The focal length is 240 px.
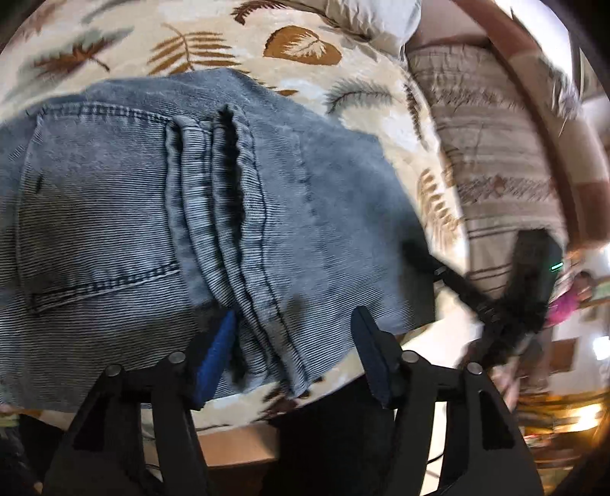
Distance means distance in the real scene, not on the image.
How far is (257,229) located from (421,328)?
281 mm

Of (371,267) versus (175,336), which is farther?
(371,267)

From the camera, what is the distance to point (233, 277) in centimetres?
12.6

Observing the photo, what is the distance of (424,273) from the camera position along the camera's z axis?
20.7 centimetres

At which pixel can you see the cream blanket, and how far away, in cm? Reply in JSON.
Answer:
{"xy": [305, 76], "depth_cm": 23.5}

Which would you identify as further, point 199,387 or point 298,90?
point 298,90

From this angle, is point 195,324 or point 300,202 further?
point 300,202

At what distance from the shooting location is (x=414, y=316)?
196 mm

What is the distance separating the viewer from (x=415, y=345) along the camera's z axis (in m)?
0.283

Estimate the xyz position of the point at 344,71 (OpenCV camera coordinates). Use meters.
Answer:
(0.079, -0.278, 0.283)

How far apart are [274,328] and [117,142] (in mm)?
142

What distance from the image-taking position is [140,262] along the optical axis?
10.7 cm

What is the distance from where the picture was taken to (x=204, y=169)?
126 mm

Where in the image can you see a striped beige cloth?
(492, 152)

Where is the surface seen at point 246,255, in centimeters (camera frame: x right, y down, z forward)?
(-2.6, 0.3, 12.9)

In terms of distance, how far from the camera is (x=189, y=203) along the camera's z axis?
4.81 inches

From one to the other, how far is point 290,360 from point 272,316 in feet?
0.096

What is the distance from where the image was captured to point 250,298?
4.98 inches
